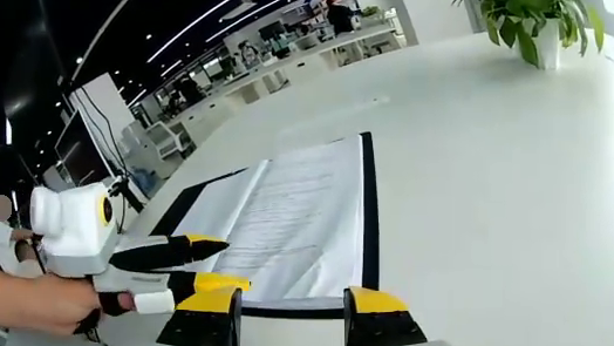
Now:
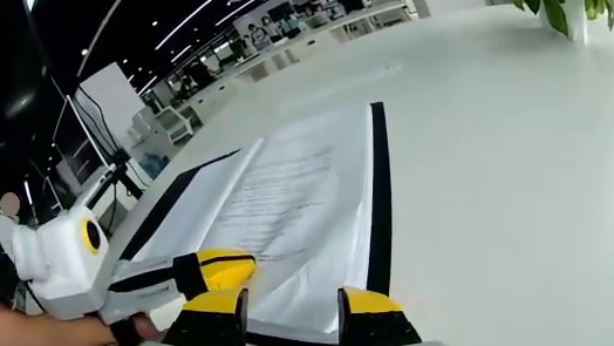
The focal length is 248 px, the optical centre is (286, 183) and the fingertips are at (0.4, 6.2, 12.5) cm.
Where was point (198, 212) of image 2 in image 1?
[216, 220]
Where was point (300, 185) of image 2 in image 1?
[307, 199]
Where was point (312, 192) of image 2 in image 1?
[318, 205]
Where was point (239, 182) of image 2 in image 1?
[251, 196]
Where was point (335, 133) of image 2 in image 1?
[332, 158]
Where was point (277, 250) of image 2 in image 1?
[293, 246]
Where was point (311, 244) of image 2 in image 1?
[321, 243]
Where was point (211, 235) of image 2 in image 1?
[232, 237]
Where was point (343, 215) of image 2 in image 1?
[345, 224]
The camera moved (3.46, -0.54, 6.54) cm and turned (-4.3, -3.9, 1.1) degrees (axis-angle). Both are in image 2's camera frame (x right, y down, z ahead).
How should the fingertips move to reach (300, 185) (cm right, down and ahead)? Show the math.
Same point in image 1: (307, 199)
Lens distortion: small
Corrected for the turn = (307, 199) rotated by (4.3, 3.9, -1.1) degrees = (324, 180)
Parallax in x = 324 - 300 = 24 px
Pixels from centre = 324 - 286 = 38 px
Depth = (focal length * move right - pixels from centre * move ahead) / parallax = (248 * 3.46 - 38 * 6.54) / 24 = (858.08 - 248.52) / 24 = 609.56 / 24 = 25.4 cm
Right of the camera = (x - centre x) * depth / focal length = (300 - 286) * 25.4 / 248 = 1.4 cm
Down from the camera = (y - centre y) * depth / focal length = (185 - 183) * 25.4 / 248 = 0.2 cm
Offset = (right, down, depth) - fingertips = (1.4, 0.2, 25.4) - (0.4, 6.2, 12.5) = (1.0, -6.0, 12.9) cm
Would closing now pinch that exact spot? no
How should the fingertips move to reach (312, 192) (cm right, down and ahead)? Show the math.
Same point in image 1: (318, 205)
Lens distortion: small
Corrected for the turn = (318, 205) rotated by (4.3, 3.9, -1.1) degrees = (335, 186)
Parallax in x = 335 - 312 = 23 px
Pixels from centre = 335 - 286 = 49 px
Depth = (focal length * move right - pixels from centre * move ahead) / parallax = (248 * 3.46 - 49 * 6.54) / 23 = (858.08 - 320.46) / 23 = 537.62 / 23 = 23.4 cm
Right of the camera = (x - centre x) * depth / focal length = (312 - 286) * 23.4 / 248 = 2.5 cm
Down from the camera = (y - centre y) * depth / focal length = (192 - 183) * 23.4 / 248 = 0.8 cm
Offset = (right, down, depth) - fingertips = (2.5, 0.8, 23.4) - (0.4, 6.2, 12.5) = (2.1, -5.4, 10.9) cm
Would closing now pinch that exact spot? no
